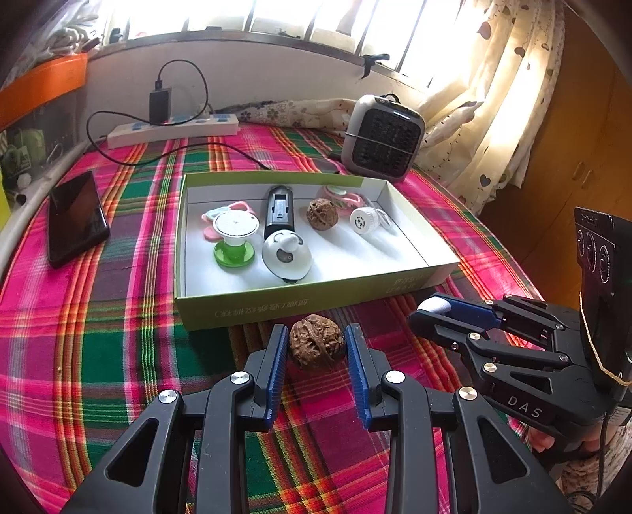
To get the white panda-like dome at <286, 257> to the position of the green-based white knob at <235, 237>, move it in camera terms 0.033 metres left, 0.013 metres up and 0.019 metres back.
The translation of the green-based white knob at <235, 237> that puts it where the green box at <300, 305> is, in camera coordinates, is 0.044 metres right, 0.044 metres down and 0.001 metres back.
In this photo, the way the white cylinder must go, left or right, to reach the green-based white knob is left.
